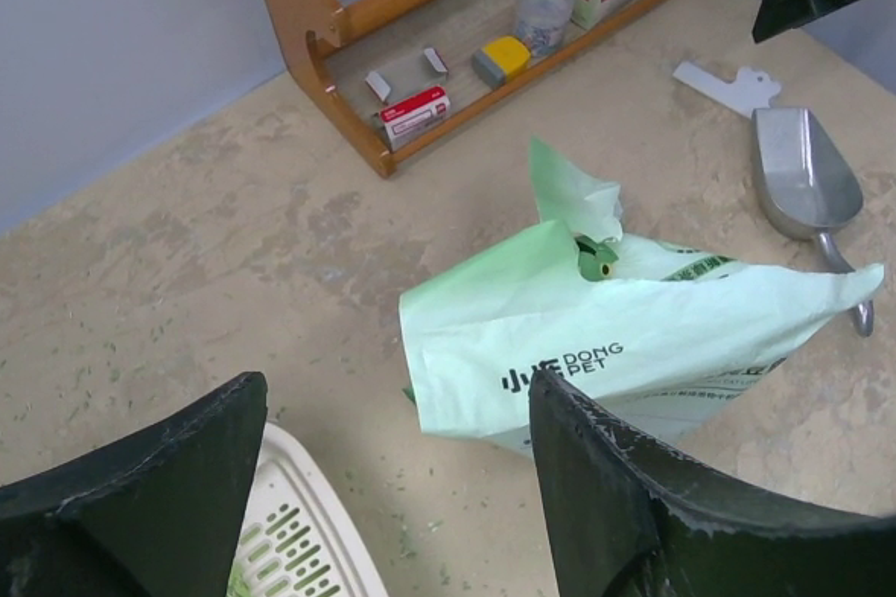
Check whether the green bag @ (662, 340) lies right of the TCP. Return a boolean.

True

Does the TCP fall short of the green bag @ (662, 340) after 8.6 centimetres along its heading? Return a boolean.

True

